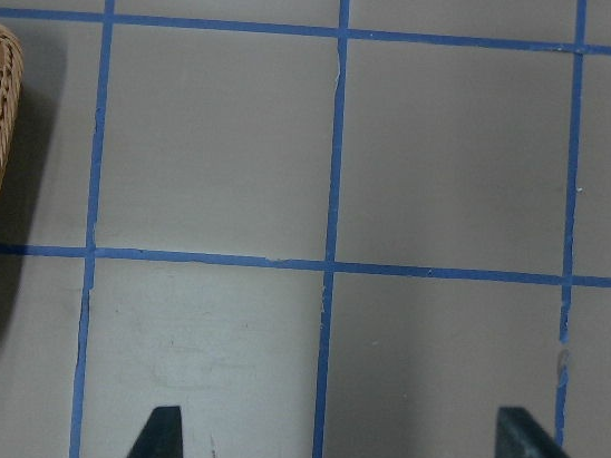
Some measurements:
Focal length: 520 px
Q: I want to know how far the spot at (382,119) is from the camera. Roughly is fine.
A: About 53 centimetres
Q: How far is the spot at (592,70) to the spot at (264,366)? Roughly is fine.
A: About 45 centimetres
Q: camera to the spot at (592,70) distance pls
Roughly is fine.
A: About 54 centimetres
